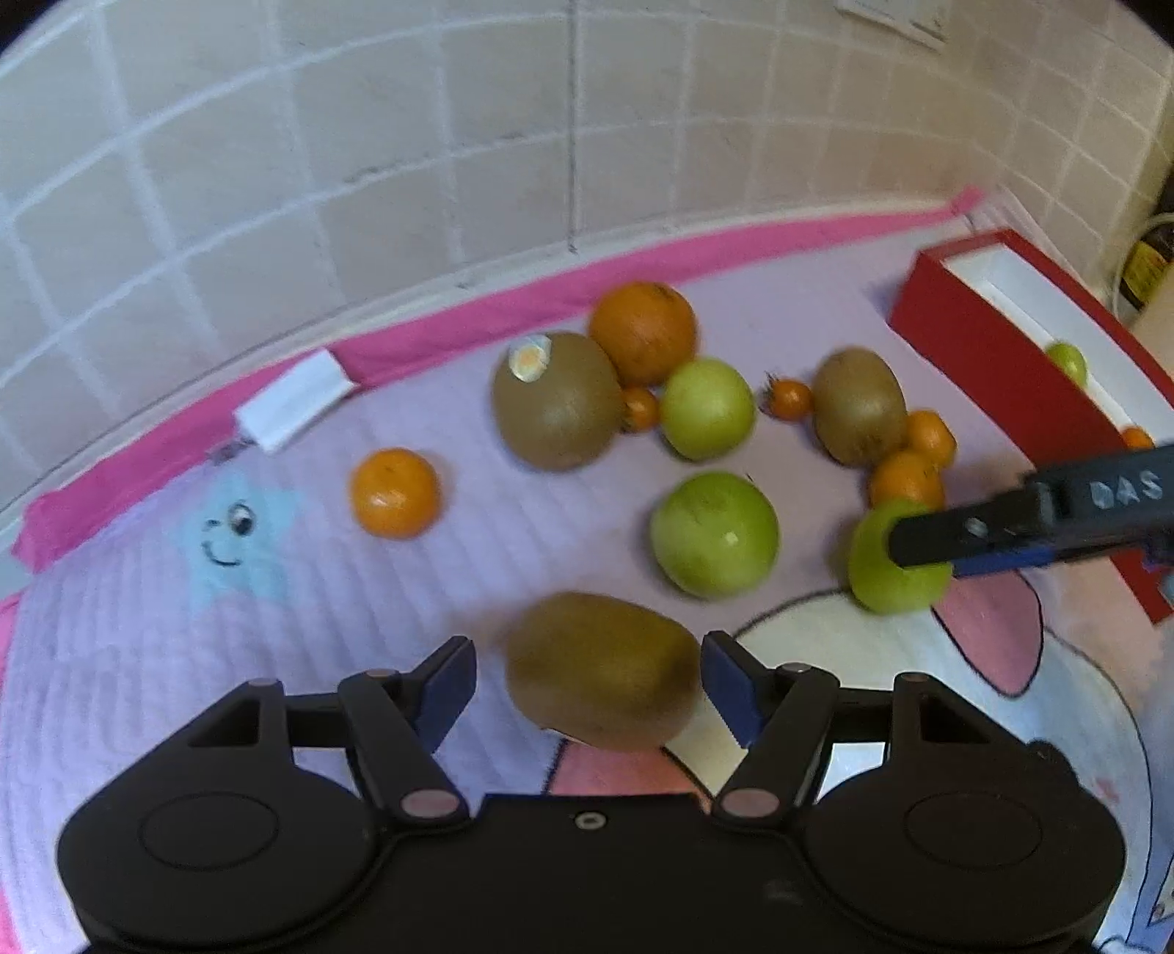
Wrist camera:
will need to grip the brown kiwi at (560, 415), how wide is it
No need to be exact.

Approximately 6 centimetres.

